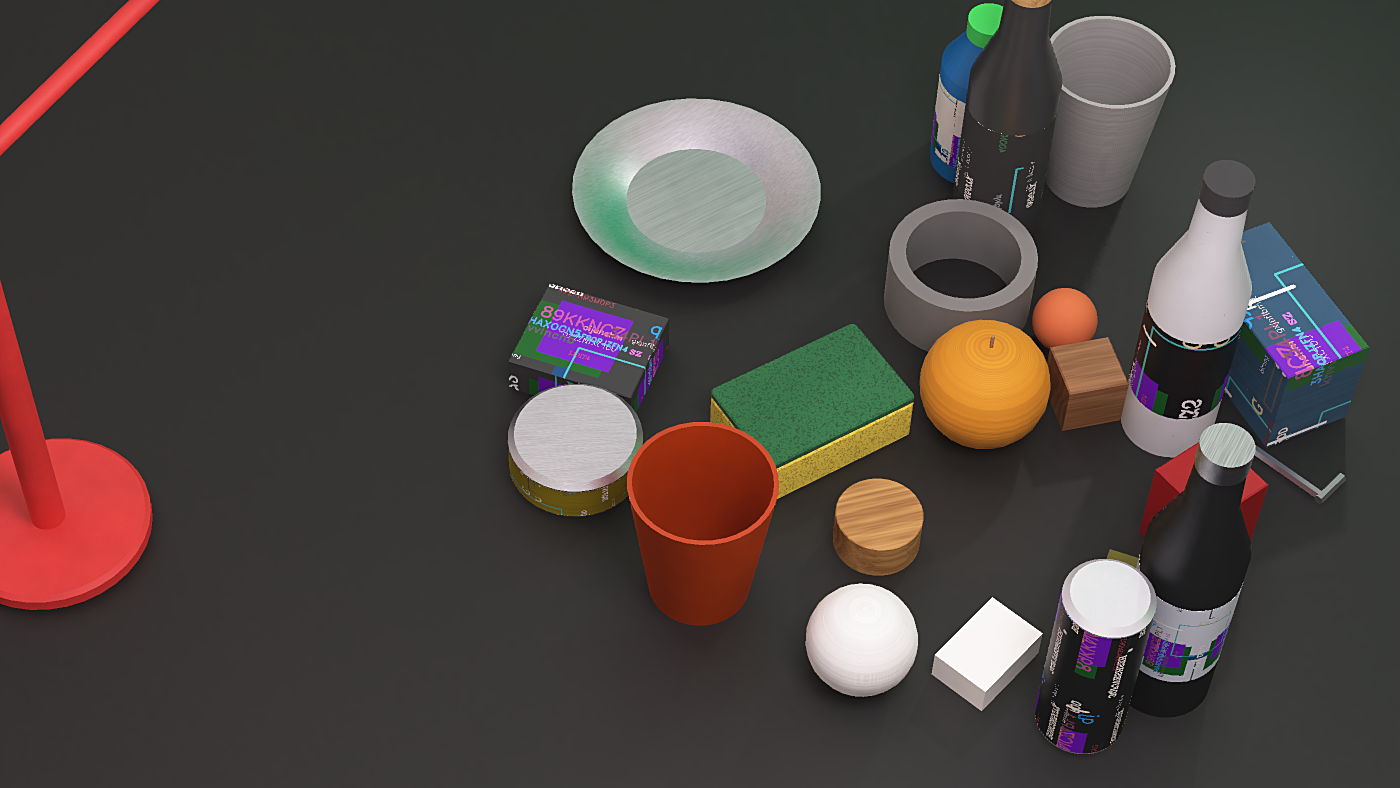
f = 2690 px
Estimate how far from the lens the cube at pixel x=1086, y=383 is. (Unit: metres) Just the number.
1.71
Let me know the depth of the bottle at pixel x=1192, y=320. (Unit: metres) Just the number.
1.62
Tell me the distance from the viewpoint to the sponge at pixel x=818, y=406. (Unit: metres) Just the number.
1.70
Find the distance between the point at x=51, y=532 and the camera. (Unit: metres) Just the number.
1.66
